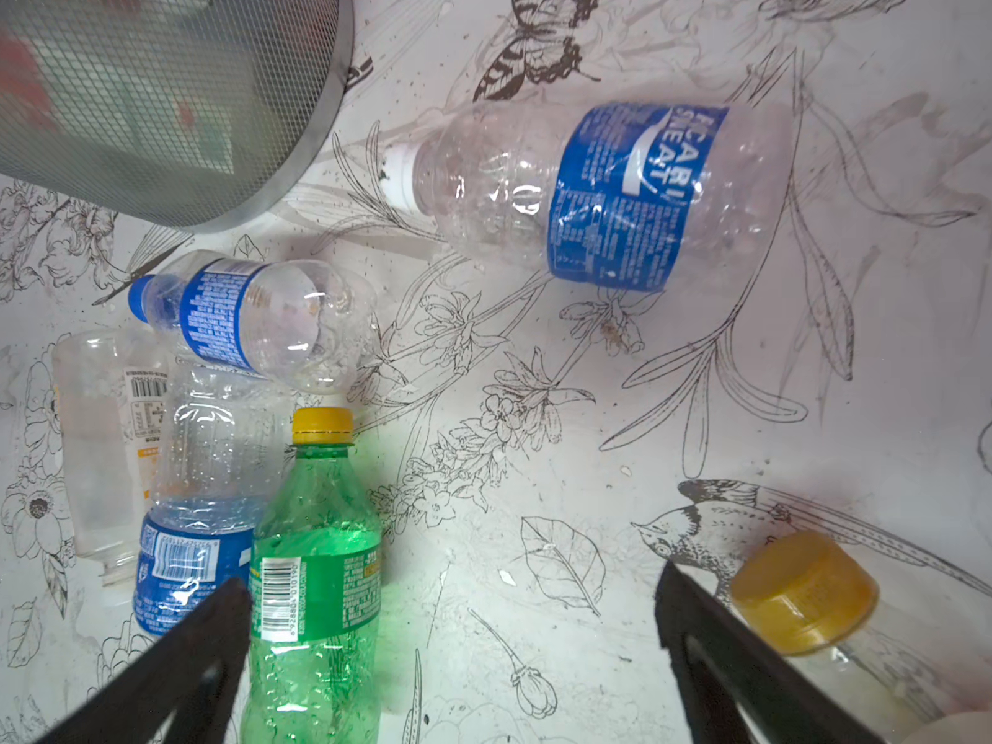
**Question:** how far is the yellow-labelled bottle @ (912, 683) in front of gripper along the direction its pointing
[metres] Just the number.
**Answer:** 0.029

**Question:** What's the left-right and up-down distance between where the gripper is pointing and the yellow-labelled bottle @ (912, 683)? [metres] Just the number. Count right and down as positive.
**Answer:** (+0.170, +0.081)

